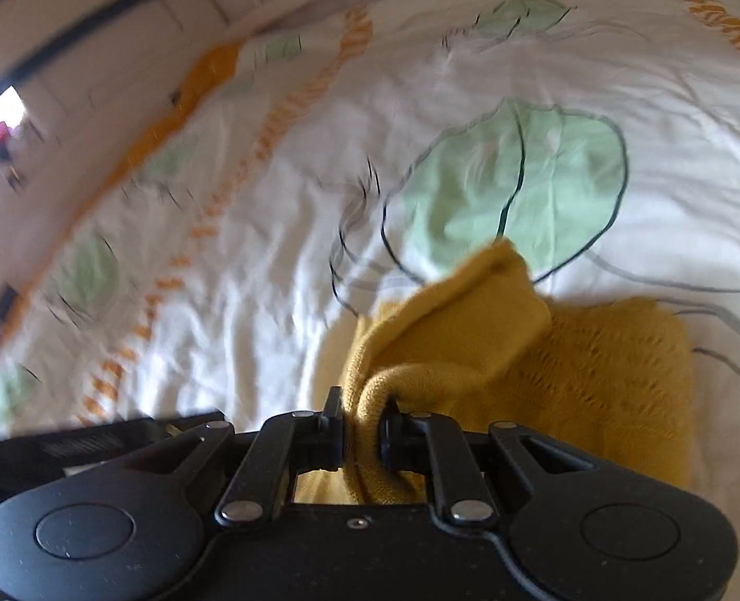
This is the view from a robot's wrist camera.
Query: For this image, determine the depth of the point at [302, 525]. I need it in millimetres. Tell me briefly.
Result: Estimated at 54 mm.
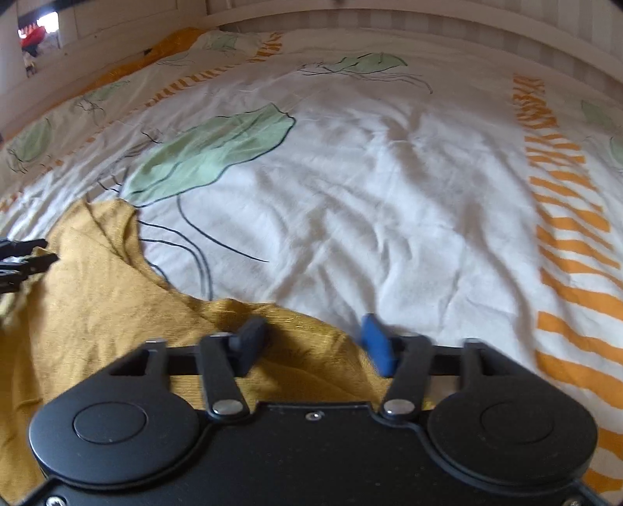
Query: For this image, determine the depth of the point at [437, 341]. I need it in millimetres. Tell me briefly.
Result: Estimated at 134 mm.
